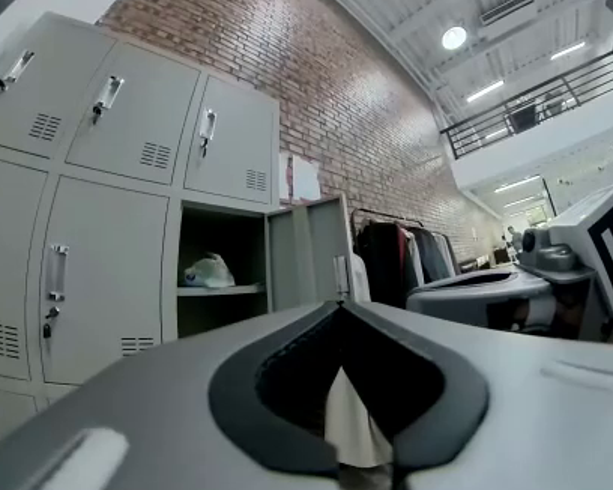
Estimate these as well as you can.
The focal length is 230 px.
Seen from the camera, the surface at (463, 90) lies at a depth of 3.96 m.
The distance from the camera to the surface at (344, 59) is 2.05 m.
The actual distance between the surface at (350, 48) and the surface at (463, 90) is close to 3.97 m.
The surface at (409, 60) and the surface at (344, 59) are 2.97 m apart.
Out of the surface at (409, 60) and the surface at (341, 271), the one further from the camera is the surface at (409, 60).
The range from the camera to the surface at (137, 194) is 0.47 m.
